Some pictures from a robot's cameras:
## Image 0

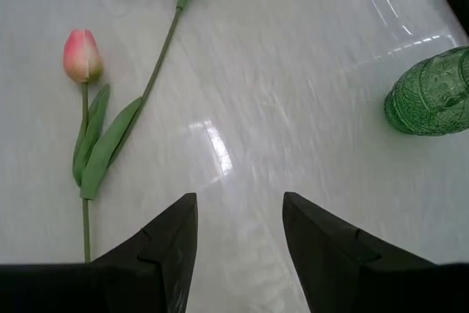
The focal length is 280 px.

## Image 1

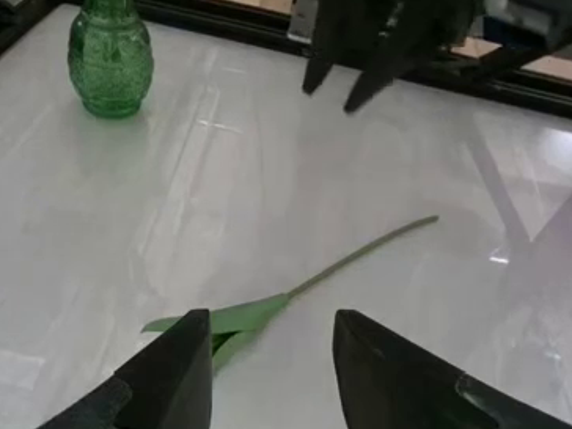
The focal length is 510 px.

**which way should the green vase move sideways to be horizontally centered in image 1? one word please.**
Right.

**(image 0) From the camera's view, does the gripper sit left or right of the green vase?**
Left.

